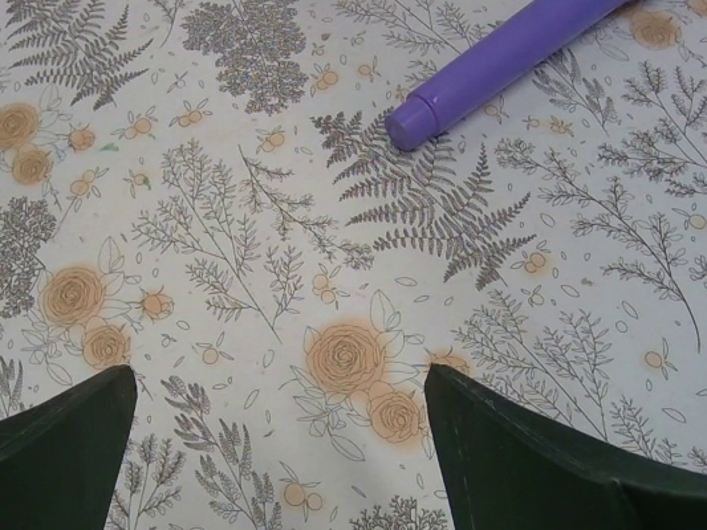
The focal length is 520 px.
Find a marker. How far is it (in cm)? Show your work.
Pixel: (565, 12)
Edges: (500, 25), (529, 69)
Apparent span = sqrt((529 - 500)^2 + (69 - 25)^2) = 53 px
Real span: about 3.2 cm
Distance from the camera = focal length * real span / apparent span = 520 * 3.2 / 53 = 31.4 cm
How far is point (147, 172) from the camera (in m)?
0.34
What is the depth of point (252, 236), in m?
0.32
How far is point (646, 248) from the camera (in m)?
0.29
